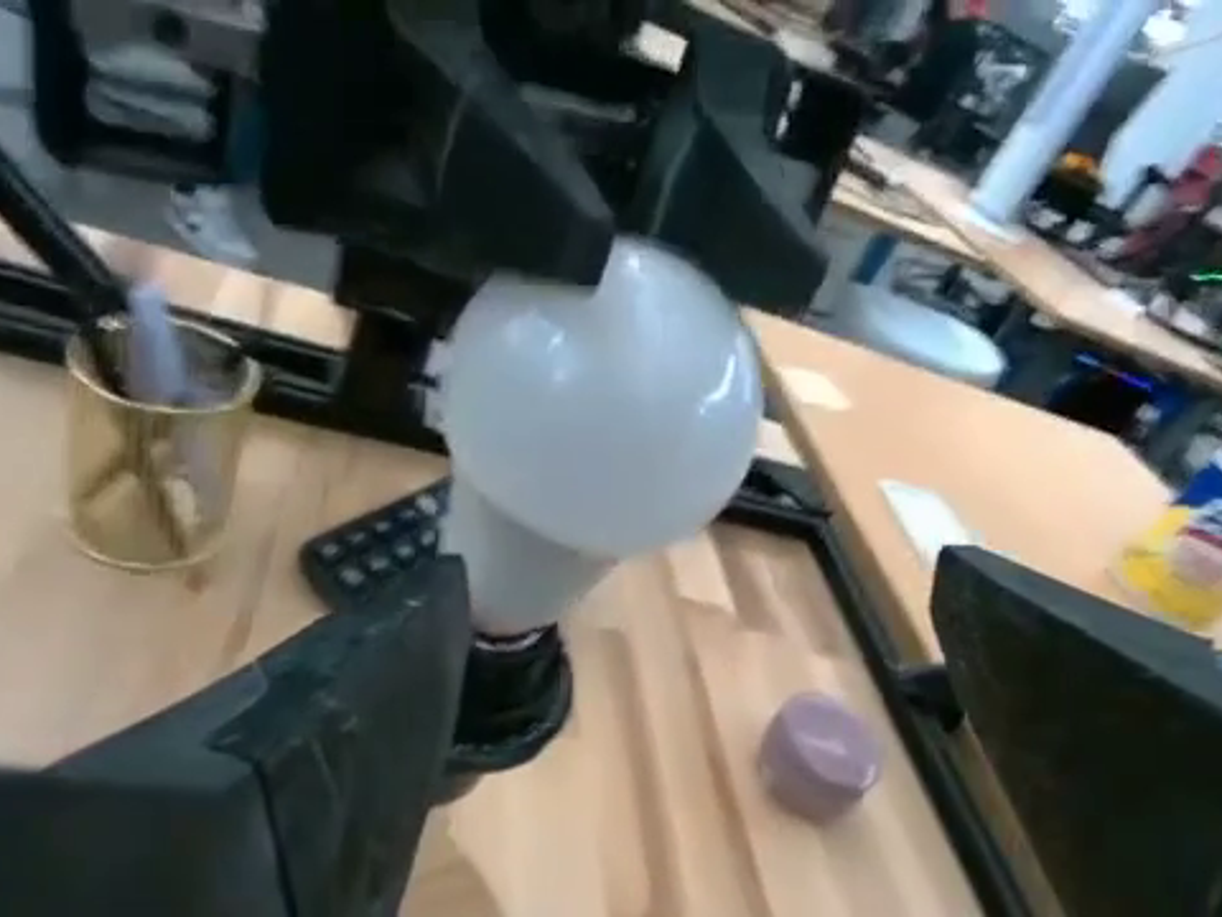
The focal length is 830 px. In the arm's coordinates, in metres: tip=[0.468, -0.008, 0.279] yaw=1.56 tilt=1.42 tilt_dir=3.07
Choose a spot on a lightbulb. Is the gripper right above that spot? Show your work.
Lightbulb: pixel (599, 406)
Spot straight below the gripper: below the image
Gap right in the image ≈ -0.016 m
Gap up in the image ≈ 0.030 m
Image right, in the arm's axes = (cos(yaw), sin(yaw)) = (cos(1.56), sin(1.56)) = (0.011, 1.000)
Image up, in the arm's axes = (-sin(yaw), cos(yaw)) = (-1.000, 0.011)
Move = gap right × image right + gap up × image up = -0.016 × (0.011, 1.000) + 0.030 × (-1.000, 0.011) = (-0.030, -0.016) m
Target = tip + move = (0.468, -0.008) + (-0.030, -0.016) = (0.438, -0.024) m
Distance to move = √((-0.030)² + (-0.016)²) = 0.034 m
Lined up (within 0.02 m)? 0.034 ≥ 0.02, so no
